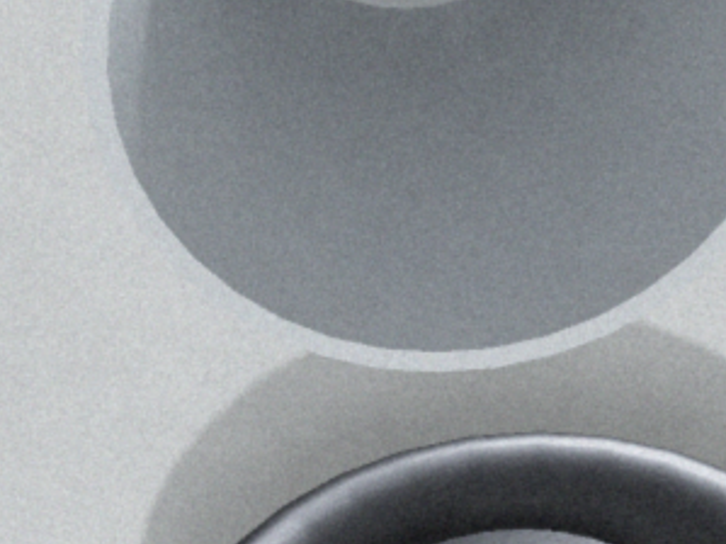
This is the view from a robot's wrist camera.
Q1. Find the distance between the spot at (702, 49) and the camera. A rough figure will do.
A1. 25 cm

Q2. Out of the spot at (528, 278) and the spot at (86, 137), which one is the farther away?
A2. The spot at (86, 137)

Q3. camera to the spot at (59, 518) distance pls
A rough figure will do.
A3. 36 cm

